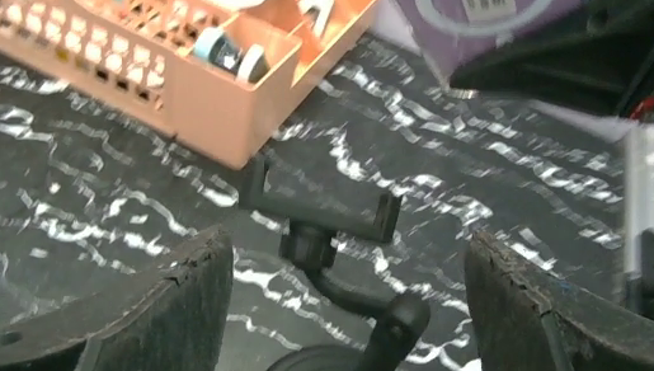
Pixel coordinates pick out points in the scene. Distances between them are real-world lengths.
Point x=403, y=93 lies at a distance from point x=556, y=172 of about 19 centimeters.
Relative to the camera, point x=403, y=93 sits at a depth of 62 centimeters.
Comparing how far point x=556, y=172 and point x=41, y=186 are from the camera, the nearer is point x=41, y=186.
